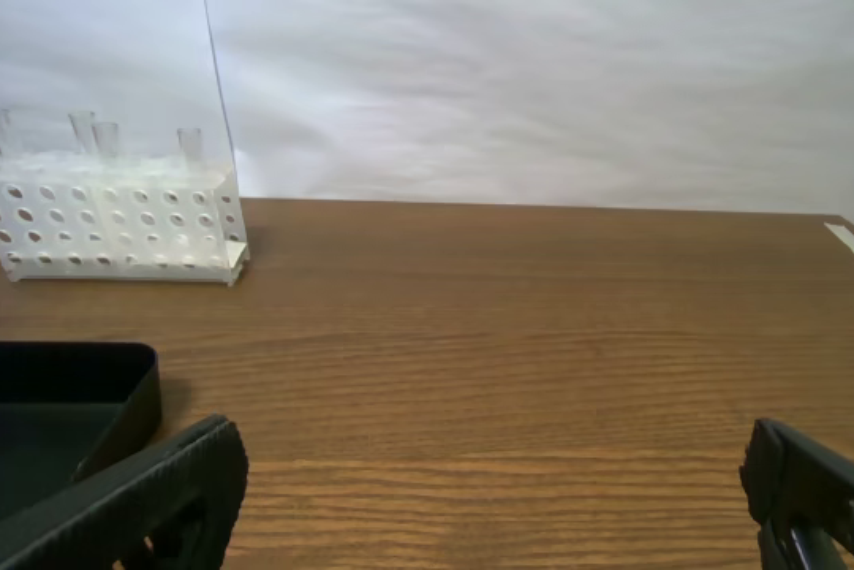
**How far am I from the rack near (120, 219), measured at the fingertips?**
44.6 cm.

